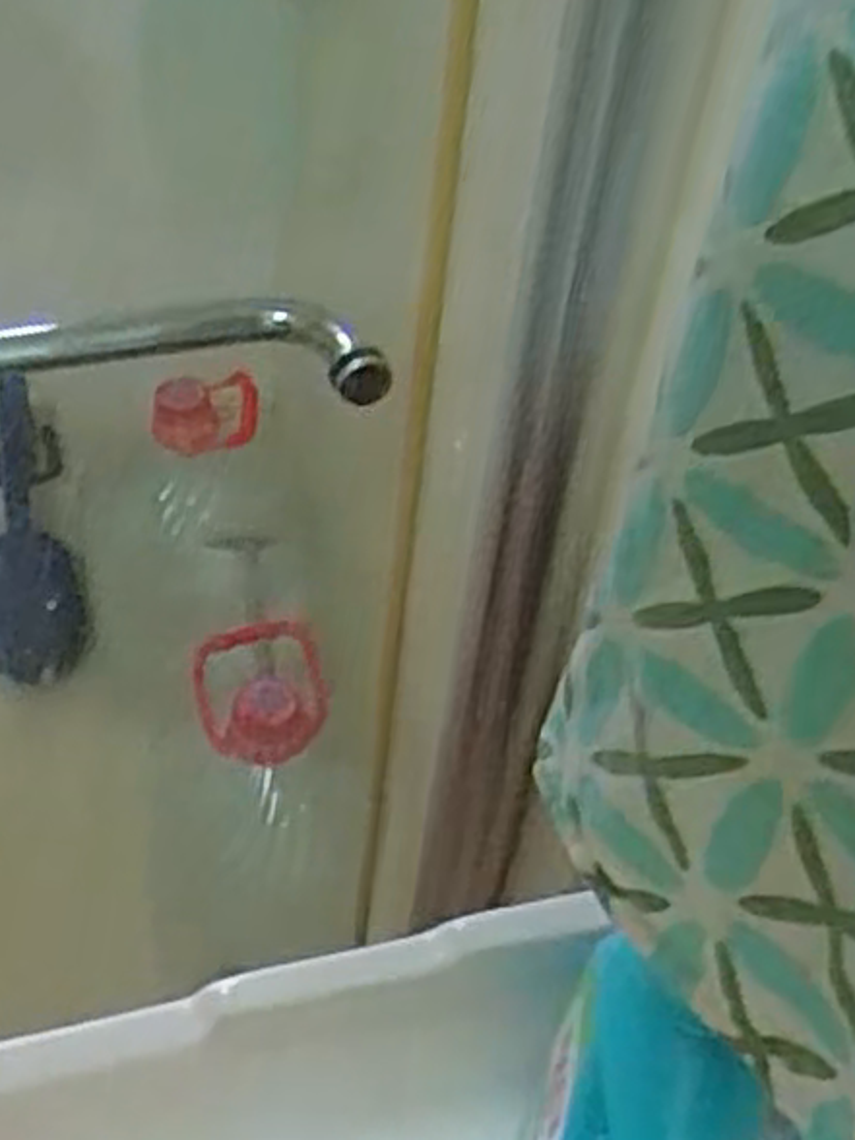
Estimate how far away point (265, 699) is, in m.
1.167
